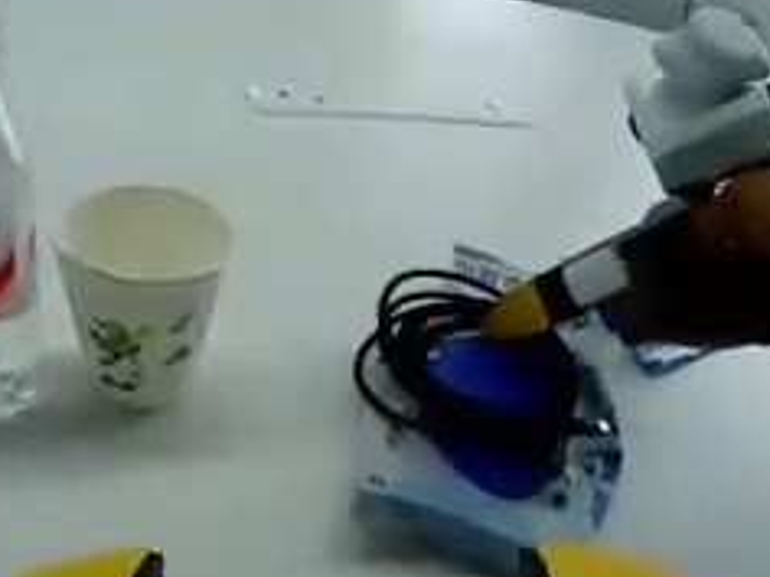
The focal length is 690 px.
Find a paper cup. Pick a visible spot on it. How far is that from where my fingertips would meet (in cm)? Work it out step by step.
Where the fingertips would meet: at (329, 520), depth ≈ 12.4 cm
Paper cup: at (141, 295), depth ≈ 24.6 cm
Forward = object depth - fingertip depth = 24.6 - 12.4 = 12.2 cm
Right of the fingertips ≈ -7.1 cm
Down from the fingertips ≈ -3.6 cm
Total distance = sqrt(forward^2 + right^2 + down^2) = sqrt(12.2^2 + (-7.1)^2 + (-3.6)^2) = 14.6 cm
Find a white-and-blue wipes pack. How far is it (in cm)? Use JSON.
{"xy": [429, 497], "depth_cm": 26.0}
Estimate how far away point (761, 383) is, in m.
0.402
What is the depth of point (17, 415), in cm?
26.8
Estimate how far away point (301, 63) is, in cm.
69.4
